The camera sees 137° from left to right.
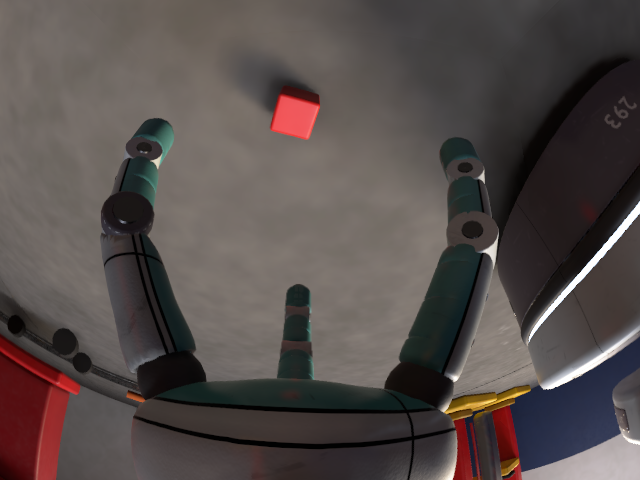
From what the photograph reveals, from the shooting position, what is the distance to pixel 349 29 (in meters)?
0.174

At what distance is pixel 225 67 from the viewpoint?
0.636ft

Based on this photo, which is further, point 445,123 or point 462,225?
point 445,123

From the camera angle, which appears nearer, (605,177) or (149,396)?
(149,396)

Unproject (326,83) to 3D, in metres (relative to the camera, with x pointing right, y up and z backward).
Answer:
(0.006, 0.140, -0.211)

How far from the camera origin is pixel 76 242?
350mm

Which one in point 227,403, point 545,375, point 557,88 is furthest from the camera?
point 545,375

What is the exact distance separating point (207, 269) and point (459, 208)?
401 mm

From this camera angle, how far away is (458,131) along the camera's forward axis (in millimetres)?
240

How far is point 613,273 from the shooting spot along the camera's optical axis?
123 mm

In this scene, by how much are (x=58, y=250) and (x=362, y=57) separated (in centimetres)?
63.2

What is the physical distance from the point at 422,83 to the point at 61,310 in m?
1.120

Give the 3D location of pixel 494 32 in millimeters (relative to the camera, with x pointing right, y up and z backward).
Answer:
(164, 195, -158)

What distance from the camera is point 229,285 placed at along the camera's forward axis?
433 mm

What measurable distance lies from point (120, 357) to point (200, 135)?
3.885ft

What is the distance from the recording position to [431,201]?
310mm

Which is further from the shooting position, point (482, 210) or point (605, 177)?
point (605, 177)

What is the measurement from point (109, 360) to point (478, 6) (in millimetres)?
1692

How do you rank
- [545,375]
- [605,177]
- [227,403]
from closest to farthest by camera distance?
[227,403], [605,177], [545,375]

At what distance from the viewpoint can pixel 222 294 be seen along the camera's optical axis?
45.4cm

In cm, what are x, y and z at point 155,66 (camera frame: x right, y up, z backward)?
(-15.6, 16.4, -18.2)

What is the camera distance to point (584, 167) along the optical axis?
0.158m

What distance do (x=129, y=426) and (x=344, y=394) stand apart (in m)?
6.859
